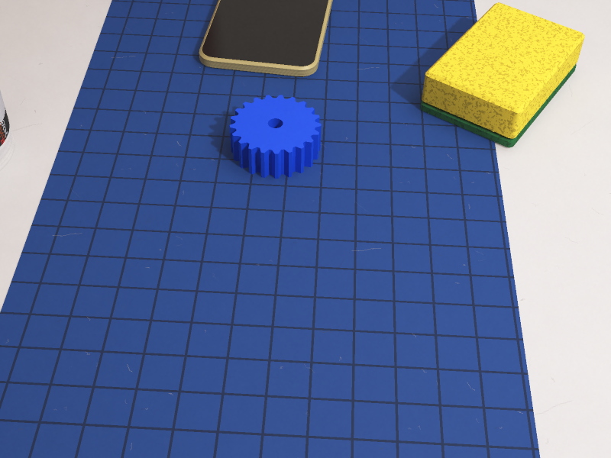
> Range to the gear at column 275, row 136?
0.506 meters
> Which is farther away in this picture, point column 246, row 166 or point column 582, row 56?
point column 582, row 56
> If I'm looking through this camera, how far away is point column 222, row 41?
0.586 meters
